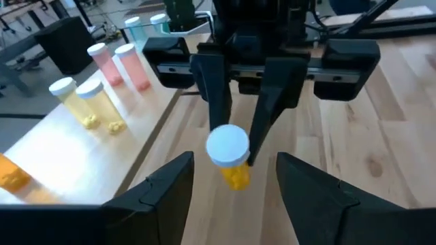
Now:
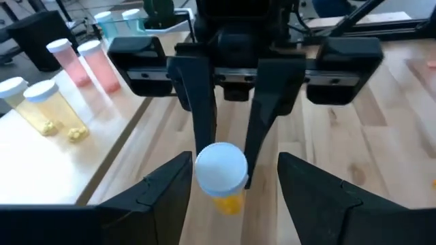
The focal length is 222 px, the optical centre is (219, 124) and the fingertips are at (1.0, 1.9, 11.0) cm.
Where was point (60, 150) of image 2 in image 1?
[102, 141]
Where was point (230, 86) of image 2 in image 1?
[244, 80]
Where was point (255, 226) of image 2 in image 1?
[276, 212]
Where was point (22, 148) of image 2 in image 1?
[70, 139]
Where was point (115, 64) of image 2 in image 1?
[148, 61]
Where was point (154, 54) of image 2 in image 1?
[180, 52]
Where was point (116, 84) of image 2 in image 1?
[146, 83]
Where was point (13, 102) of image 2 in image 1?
[64, 99]
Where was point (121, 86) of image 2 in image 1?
[151, 84]
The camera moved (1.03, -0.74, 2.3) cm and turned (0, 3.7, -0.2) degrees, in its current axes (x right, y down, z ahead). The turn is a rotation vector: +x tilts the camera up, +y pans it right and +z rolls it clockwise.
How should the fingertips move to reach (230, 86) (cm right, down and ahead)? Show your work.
Same point in image 1: (244, 80)
Lens distortion: small
Without the rotation = (244, 80) rotated by (0, -3.7, 0.2) degrees = (230, 80)
Shift in y = 80 - 86 = -6 px, too small to triangulate
Estimated depth: about 18.2 cm
Right of the camera = (x - centre x) * depth / focal length = (230 - 219) * 18.2 / 222 = 0.9 cm
Down from the camera = (y - centre y) * depth / focal length = (86 - 124) * 18.2 / 222 = -3.1 cm
From the fingertips = (right, down, depth) - fingertips = (0.9, -3.1, 18.2) - (1.0, 1.9, 11.0) = (-0.1, -5.0, 7.2) cm
Would the fingertips close on that exact spot? no
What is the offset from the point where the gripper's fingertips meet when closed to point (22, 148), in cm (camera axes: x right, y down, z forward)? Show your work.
Same point in image 1: (70, 139)
Lens distortion: small
Without the rotation = (70, 139) rotated by (0, -3.7, 0.2) degrees = (48, 139)
Shift in x = 48 - 22 = 26 px
Pixels from centre = 48 - 219 = -171 px
Depth = (focal length * move right - pixels from centre * move ahead) / shift = (222 * 1.03 - (-171) * 2.3) / 26 = (228.66 - (-393.3)) / 26 = 621.96 / 26 = 23.9 cm
Right of the camera: about -21.5 cm
Down from the camera: about 2.6 cm
From the fingertips = (right, down, depth) - fingertips = (-21.5, 2.6, 23.9) - (1.0, 1.9, 11.0) = (-22.5, 0.7, 12.9) cm
Would the fingertips close on that exact spot? no
